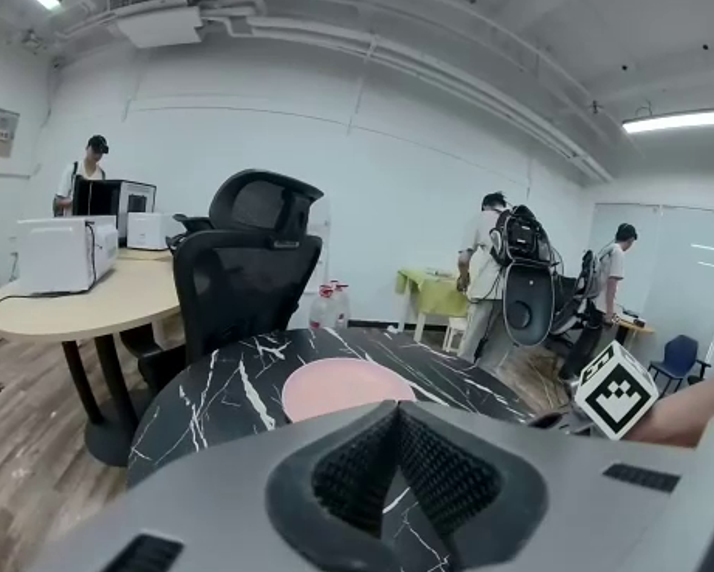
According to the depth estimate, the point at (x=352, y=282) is 247 centimeters from the camera.
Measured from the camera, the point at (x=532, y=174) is 248 centimeters away.
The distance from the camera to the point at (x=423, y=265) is 256 centimeters.
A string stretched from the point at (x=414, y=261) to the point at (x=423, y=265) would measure 13 centimeters.
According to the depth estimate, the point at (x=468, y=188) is 242 centimeters from the camera.
